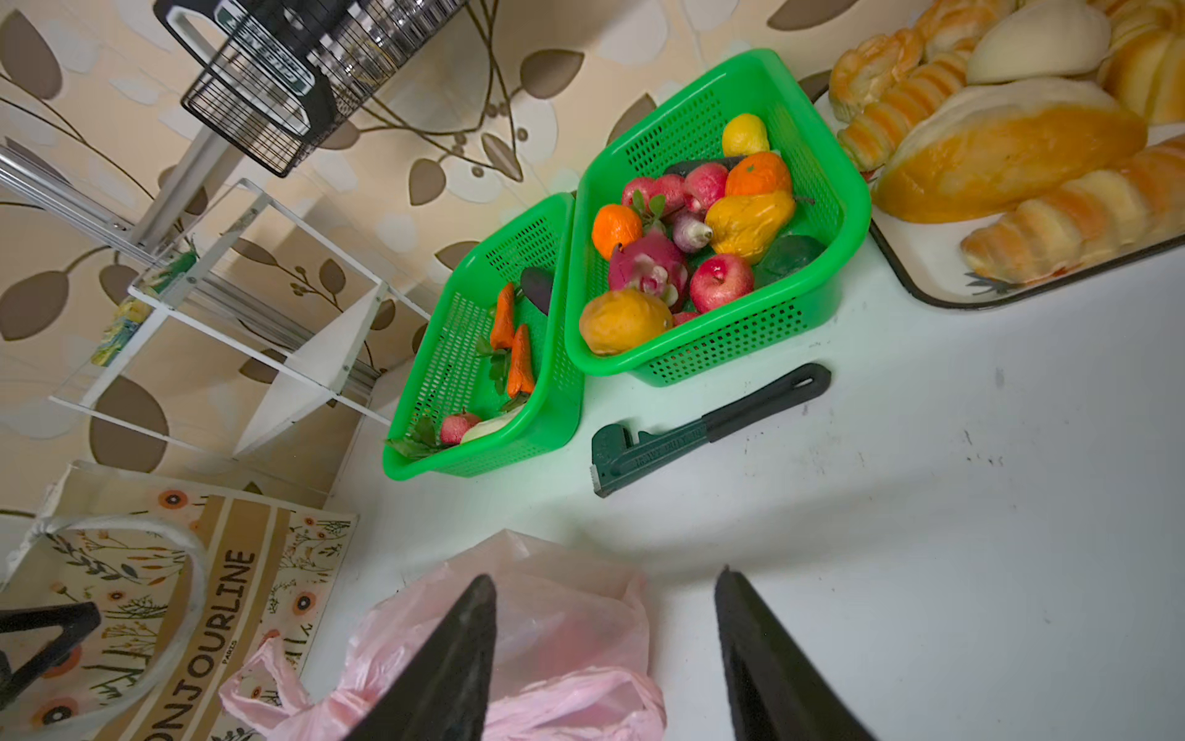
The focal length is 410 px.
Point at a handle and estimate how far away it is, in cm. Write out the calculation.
Pixel: (804, 384)
Endpoints: (707, 432), (829, 371)
Size in the image = sqrt((829 - 707)^2 + (432 - 371)^2) = 136 px
Physical size: about 10.5 cm
Distance from the camera = focal length * physical size / size in the image = 410 * 10.5 / 136 = 31.7 cm
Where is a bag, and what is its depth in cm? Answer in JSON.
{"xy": [574, 688], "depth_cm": 19.5}
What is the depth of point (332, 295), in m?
0.792
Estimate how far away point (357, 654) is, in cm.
22.0
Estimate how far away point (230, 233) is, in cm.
49.0
